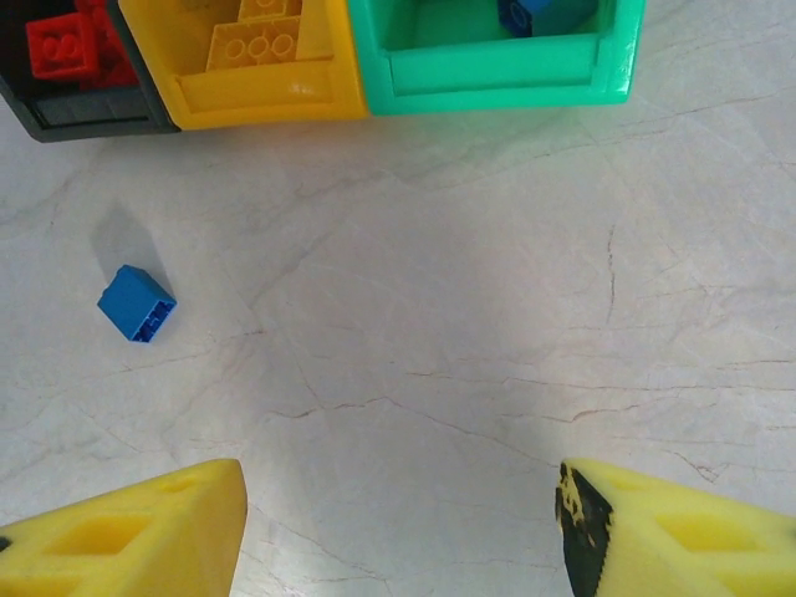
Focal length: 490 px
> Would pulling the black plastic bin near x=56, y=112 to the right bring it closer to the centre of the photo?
yes
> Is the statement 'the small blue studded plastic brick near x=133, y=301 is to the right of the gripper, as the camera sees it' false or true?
false
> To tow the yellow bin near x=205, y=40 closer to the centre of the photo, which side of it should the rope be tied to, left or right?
right
